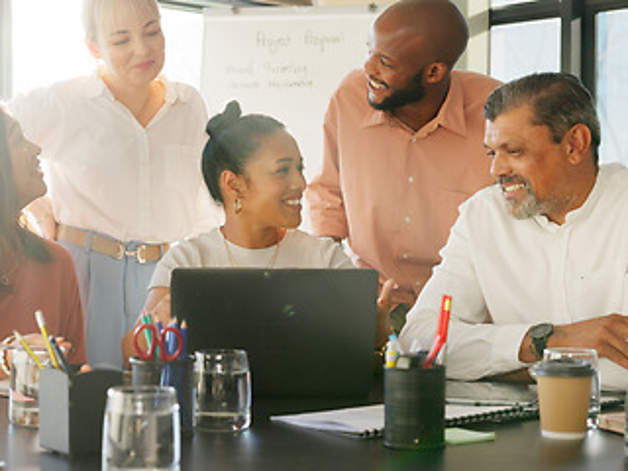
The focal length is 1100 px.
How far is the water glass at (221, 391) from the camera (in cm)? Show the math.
Opposite edges: (221, 349), (221, 432)
Actual size parallel to the image plane ≈ 12.2 cm
Apparent size = 432 - 349 = 83 px
Depth = focal length * actual size / apparent size = 1100 * 12.2 / 83 = 161.7 cm
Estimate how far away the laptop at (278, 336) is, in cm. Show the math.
Opposite edges: (171, 313), (376, 313)
Actual size parallel to the image plane ≈ 34.4 cm
Apparent size = 376 - 171 = 205 px
Depth = focal length * actual size / apparent size = 1100 * 34.4 / 205 = 184.6 cm
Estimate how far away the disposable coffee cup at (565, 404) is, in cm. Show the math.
Opposite edges: (561, 359), (561, 439)
Actual size parallel to the image plane ≈ 11.4 cm
Apparent size = 439 - 359 = 80 px
Depth = focal length * actual size / apparent size = 1100 * 11.4 / 80 = 156.8 cm
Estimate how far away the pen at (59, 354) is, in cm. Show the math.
Opposite edges: (51, 336), (67, 372)
Actual size parallel to the image plane ≈ 5.4 cm
Apparent size = sqrt((67 - 51)^2 + (372 - 336)^2) = 39 px
Depth = focal length * actual size / apparent size = 1100 * 5.4 / 39 = 152.3 cm
